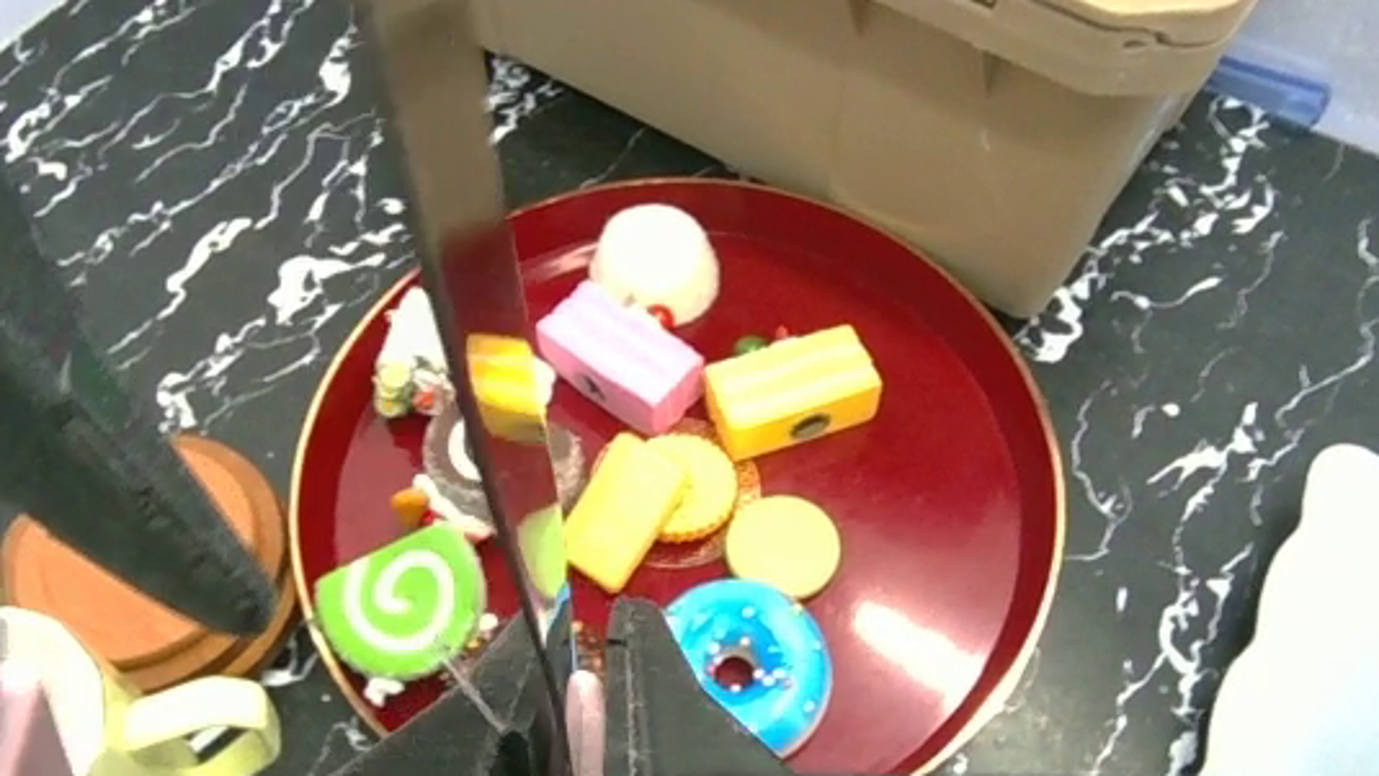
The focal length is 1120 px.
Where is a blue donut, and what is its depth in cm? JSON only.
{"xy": [741, 625], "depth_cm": 40.1}
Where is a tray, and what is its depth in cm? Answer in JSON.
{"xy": [939, 483], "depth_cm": 45.9}
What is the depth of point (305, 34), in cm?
61.0
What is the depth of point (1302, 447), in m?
0.47
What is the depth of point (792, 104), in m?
0.47
